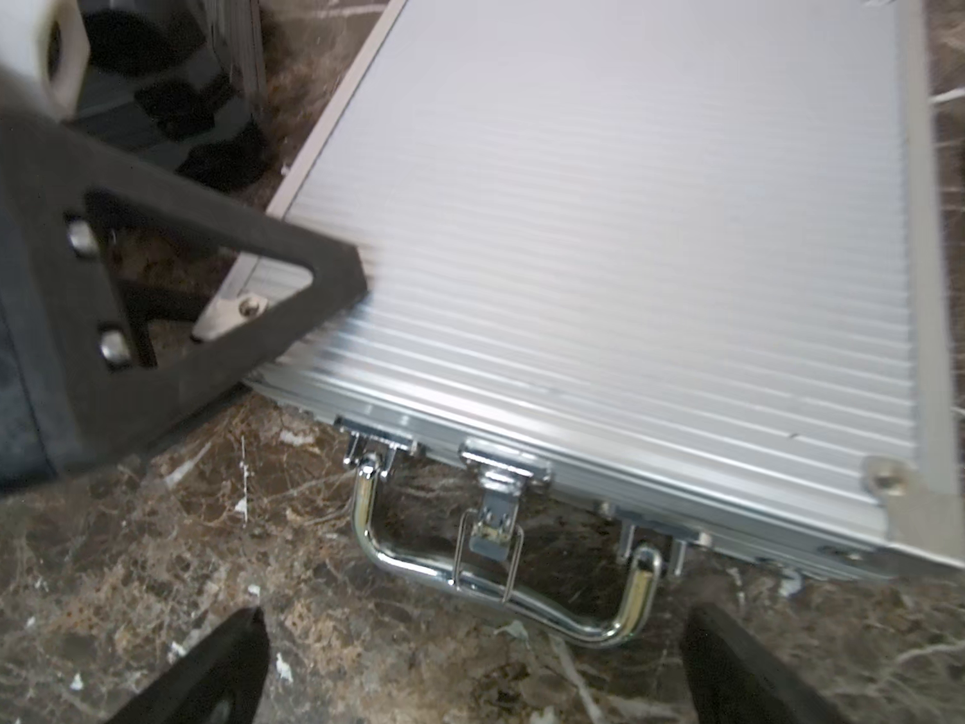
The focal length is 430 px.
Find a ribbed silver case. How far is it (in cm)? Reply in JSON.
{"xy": [629, 191], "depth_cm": 13.8}
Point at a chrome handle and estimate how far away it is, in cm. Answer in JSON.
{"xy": [441, 571], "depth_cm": 15.4}
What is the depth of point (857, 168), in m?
0.131
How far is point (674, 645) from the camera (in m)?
0.144
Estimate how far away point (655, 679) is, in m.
0.141
